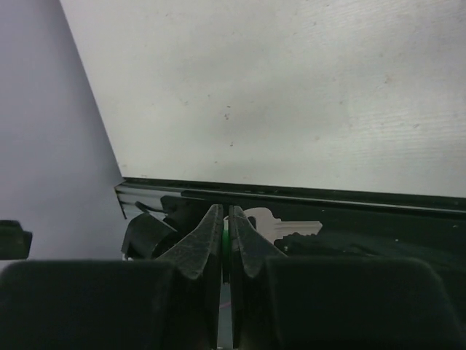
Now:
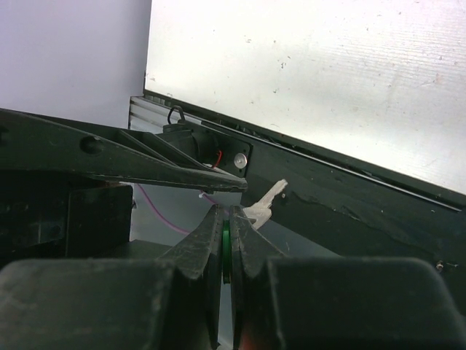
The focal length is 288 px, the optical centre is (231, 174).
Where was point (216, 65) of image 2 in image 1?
[170, 136]
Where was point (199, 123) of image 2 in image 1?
[180, 195]
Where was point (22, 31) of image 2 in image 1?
out of view
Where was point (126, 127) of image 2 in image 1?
[122, 216]
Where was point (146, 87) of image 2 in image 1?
[123, 175]
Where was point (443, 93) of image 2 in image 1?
[404, 91]
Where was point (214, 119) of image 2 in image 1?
[190, 187]
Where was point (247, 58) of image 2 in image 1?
[193, 120]
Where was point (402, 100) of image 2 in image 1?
[362, 114]
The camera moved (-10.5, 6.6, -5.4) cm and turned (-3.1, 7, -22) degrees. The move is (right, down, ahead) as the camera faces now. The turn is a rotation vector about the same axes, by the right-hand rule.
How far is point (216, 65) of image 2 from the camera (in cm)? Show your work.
Match in image 1: (170, 136)
Lens distortion: small
Corrected for the turn = (170, 136) rotated by (3.1, -7, 22) degrees = (155, 91)
Shift in x = 155 - 216 = -61 px
Pixels from centre = 155 - 231 = -76 px
Depth = (focal length * move right - pixels from centre * move ahead) / shift = (288 * (-10.5) - (-76) * (-5.4)) / (-61) = (-3024 - 410.4) / (-61) = -3434.4 / (-61) = 56.3 cm
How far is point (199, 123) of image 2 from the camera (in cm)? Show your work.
Match in image 1: (180, 195)
Lens distortion: small
Corrected for the turn = (180, 195) rotated by (3.1, -7, 22) degrees = (142, 152)
Shift in x = 142 - 199 = -57 px
Pixels from centre = 142 - 231 = -89 px
Depth = (focal length * move right - pixels from centre * move ahead) / shift = (288 * (-10.5) - (-89) * (-5.4)) / (-57) = (-3024 - 480.6) / (-57) = -3504.6 / (-57) = 61.5 cm
